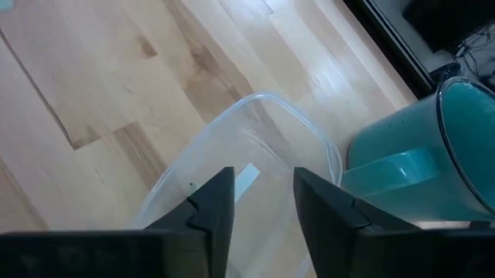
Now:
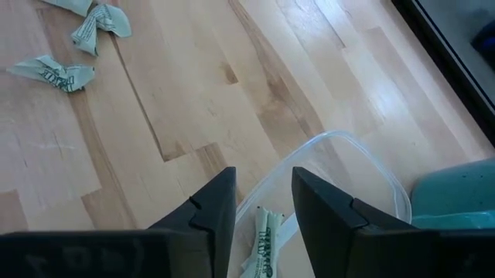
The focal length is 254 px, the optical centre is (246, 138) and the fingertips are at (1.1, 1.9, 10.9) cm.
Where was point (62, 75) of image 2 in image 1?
out of view
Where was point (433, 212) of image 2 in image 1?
[363, 163]
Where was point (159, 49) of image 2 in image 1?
[55, 24]
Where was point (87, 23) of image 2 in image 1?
out of view
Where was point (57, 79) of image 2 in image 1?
out of view
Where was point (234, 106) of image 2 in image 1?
[155, 81]
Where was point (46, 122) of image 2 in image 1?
out of view
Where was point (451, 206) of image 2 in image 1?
[378, 154]
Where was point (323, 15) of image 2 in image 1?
out of view
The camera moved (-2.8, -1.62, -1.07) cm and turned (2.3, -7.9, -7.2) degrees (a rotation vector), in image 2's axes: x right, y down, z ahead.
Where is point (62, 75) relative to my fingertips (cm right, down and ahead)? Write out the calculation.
Match in image 1: out of view, so can't triangulate
Depth by eye ≈ 17.9 cm
Right of the camera = (x - centre x) × depth / focal length = (62 - 246) × 17.9 / 254 = -13.0 cm
Down from the camera = (y - centre y) × depth / focal length = (75 - 138) × 17.9 / 254 = -4.4 cm
Offset = (right, down, depth) - fingertips = (-13.0, -4.4, 17.9) - (1.1, 1.9, 10.9) = (-14.1, -6.3, 7.0) cm
If I closed now, would that point be between the fingertips? no
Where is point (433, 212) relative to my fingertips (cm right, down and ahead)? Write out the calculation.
Match in image 1: (363, 163)
Lens distortion: small, but the shift is too small to rely on once the turn is undone
Depth by eye ≈ 20.7 cm
Right of the camera ≈ 15.5 cm
Down from the camera ≈ 6.2 cm
Offset = (right, down, depth) - fingertips = (15.5, 6.2, 20.7) - (1.1, 1.9, 10.9) = (14.4, 4.3, 9.8) cm
If I closed now, would that point be between the fingertips? no
